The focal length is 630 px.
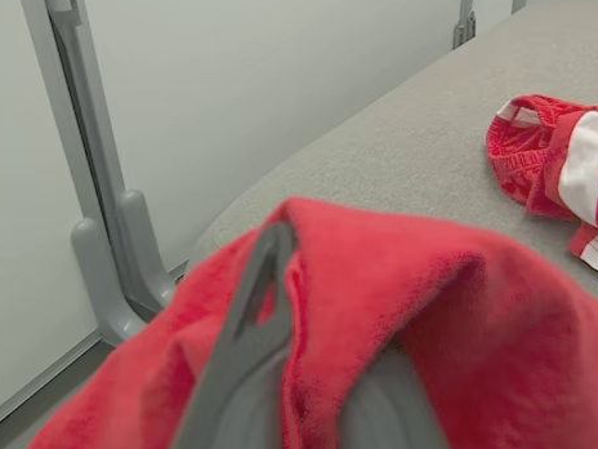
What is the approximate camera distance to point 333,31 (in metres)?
1.12

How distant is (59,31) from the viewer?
2.292ft

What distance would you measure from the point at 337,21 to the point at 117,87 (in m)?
0.49

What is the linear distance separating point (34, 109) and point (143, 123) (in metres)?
0.16

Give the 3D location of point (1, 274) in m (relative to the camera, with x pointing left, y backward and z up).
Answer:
(0.334, -0.721, -0.056)

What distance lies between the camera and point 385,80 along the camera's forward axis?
133.9 centimetres

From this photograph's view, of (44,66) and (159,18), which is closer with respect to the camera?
(44,66)

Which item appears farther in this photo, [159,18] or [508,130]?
[159,18]

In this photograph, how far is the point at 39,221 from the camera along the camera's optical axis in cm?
74.2

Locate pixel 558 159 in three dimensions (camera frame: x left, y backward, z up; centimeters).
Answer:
(-18.9, -44.9, 4.7)

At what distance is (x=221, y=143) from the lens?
971mm

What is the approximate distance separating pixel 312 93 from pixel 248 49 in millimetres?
207

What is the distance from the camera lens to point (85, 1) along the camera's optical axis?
2.333ft

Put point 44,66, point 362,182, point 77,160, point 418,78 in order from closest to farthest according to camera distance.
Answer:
point 362,182
point 44,66
point 77,160
point 418,78

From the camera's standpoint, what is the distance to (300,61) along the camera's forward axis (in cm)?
106.8

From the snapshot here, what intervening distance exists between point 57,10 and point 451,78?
1.553ft

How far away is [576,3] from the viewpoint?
108.5cm

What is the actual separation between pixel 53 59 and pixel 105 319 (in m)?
0.35

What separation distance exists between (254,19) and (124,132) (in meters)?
0.28

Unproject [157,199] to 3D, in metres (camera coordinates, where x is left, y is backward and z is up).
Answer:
(0.198, -0.897, 0.036)

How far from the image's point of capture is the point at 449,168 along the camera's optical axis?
0.58 m

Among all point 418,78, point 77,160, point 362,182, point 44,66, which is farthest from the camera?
point 418,78
